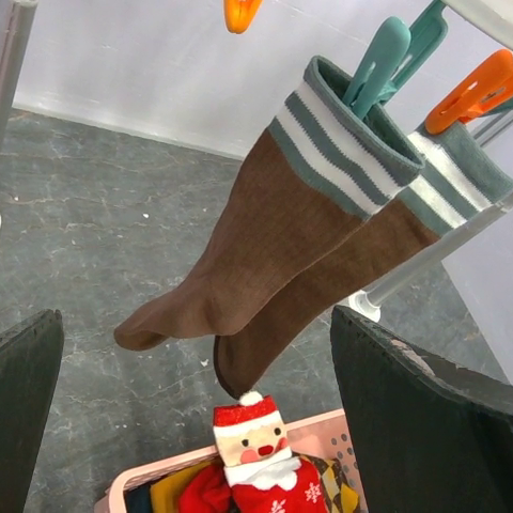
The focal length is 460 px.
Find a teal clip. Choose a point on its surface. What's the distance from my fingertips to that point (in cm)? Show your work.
Where the fingertips would meet: pixel (194, 315), depth ≈ 14.9 cm
Teal clip: pixel (390, 43), depth ≈ 18.8 cm
Forward = object depth - fingertip depth = 18.8 - 14.9 = 3.9 cm
Right of the fingertips ≈ 8.0 cm
Down from the fingertips ≈ -10.6 cm
Distance = √(forward² + right² + down²) = √(3.9² + 8.0² + (-10.6)²) = 13.8 cm
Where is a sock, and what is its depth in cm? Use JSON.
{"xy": [327, 168], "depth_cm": 23.8}
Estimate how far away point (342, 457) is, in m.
0.498
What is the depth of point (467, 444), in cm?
7.1
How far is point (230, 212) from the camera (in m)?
0.303
